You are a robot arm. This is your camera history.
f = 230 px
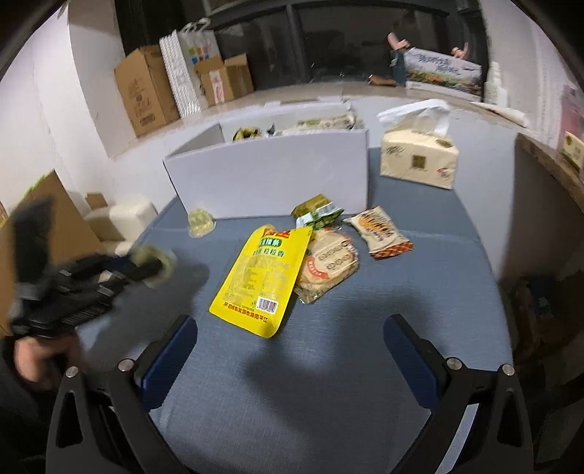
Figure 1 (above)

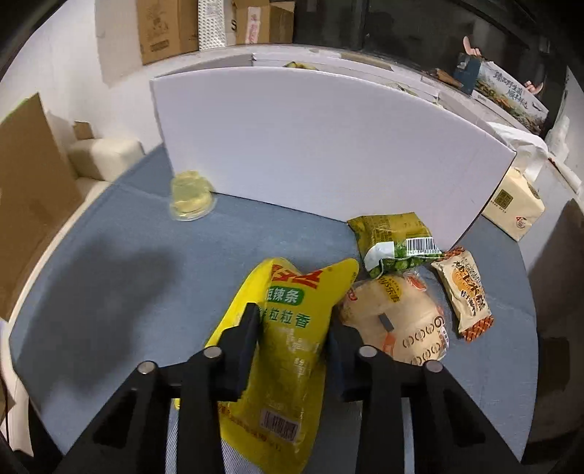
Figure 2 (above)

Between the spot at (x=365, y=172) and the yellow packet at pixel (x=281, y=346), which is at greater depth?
The spot at (x=365, y=172)

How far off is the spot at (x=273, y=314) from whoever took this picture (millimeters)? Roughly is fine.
About 100 millimetres

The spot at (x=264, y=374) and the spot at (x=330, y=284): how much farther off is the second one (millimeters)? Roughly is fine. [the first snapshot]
About 42 millimetres

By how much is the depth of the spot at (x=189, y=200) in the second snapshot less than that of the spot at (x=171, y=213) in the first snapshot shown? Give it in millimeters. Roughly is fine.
221 millimetres

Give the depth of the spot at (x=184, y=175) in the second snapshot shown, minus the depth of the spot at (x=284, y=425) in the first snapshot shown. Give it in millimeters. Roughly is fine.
41 millimetres

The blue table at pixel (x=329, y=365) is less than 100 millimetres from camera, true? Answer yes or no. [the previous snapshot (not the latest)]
No

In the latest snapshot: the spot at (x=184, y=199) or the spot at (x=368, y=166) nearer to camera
The spot at (x=368, y=166)

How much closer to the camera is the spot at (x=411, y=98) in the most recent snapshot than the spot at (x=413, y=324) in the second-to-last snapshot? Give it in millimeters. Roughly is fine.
86 millimetres

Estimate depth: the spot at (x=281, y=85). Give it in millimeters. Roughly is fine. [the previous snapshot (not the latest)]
About 835 millimetres

